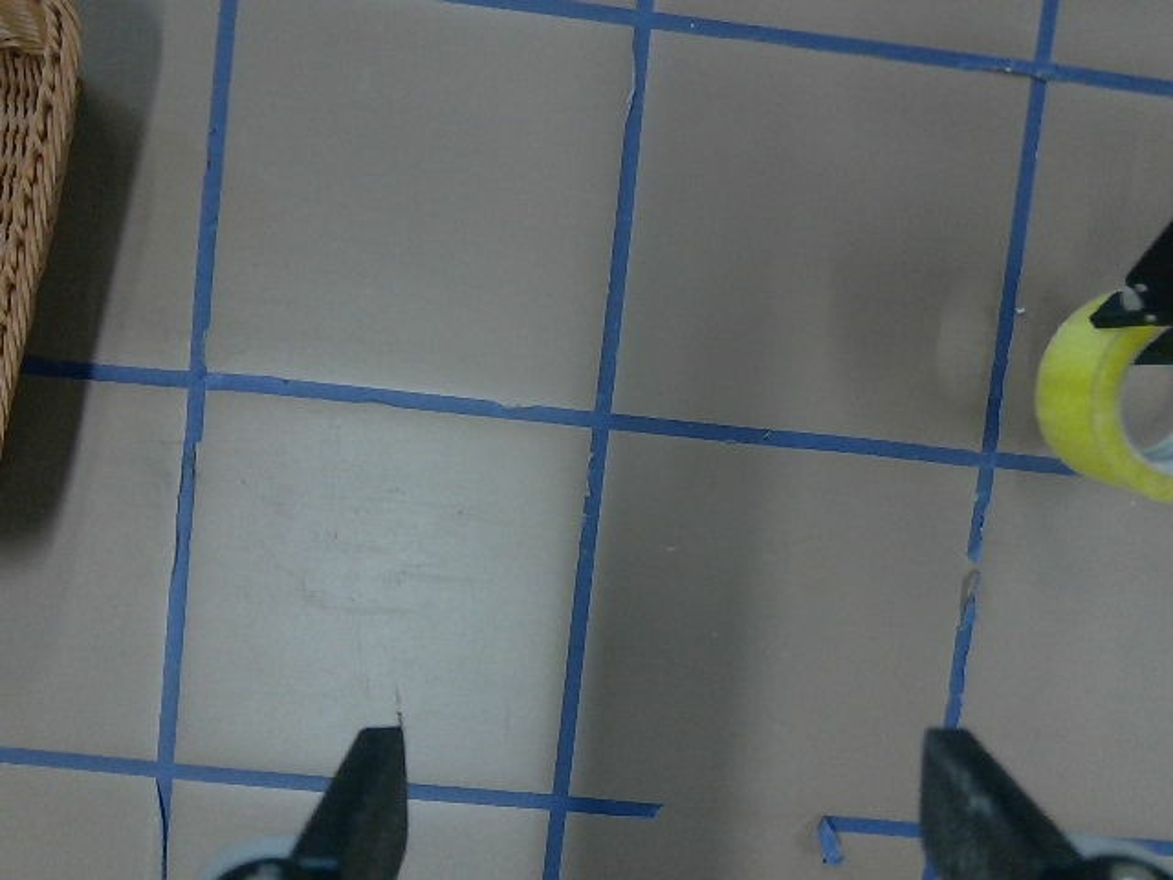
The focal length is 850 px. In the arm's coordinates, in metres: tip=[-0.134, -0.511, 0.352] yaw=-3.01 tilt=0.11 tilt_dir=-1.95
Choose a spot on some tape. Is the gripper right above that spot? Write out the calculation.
Tape: at (1085, 365)
Going straight down, the gripper lands at: (584, 530)
Error right in the image ≈ 0.243 m
Error up in the image ≈ 0.087 m
Image right, in the arm's axes = (cos(yaw), sin(yaw)) = (cos(-3.01), sin(-3.01)) = (-0.991, -0.131)
Image up, in the arm's axes = (-sin(yaw), cos(yaw)) = (0.131, -0.991)
Move = error right × image right + error up × image up = 0.243 × (-0.991, -0.131) + 0.087 × (0.131, -0.991) = (-0.229, -0.118) m
Goal = tip + move = (-0.134, -0.511) + (-0.229, -0.118) = (-0.363, -0.629) m
Length of the move = √((-0.229)² + (-0.118)²) = 0.258 m
Lined up (within 0.02 m)? 0.258 ≥ 0.02, so no
